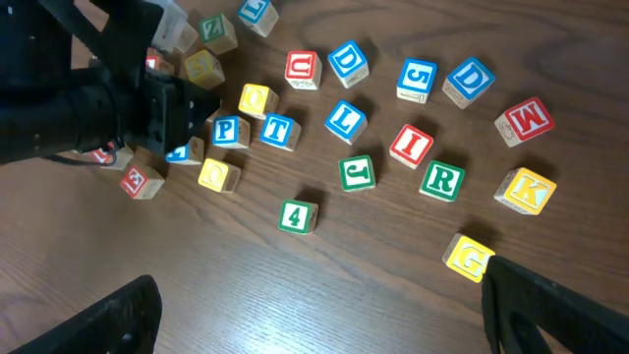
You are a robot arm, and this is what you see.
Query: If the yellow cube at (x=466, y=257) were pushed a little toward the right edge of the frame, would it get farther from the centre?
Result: yes
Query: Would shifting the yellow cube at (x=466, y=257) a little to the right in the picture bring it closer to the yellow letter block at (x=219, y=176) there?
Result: no
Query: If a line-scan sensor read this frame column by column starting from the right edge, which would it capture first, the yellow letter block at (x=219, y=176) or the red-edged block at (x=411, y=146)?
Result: the red-edged block
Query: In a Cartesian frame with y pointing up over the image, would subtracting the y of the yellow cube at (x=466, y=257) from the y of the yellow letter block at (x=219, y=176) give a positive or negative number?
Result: positive
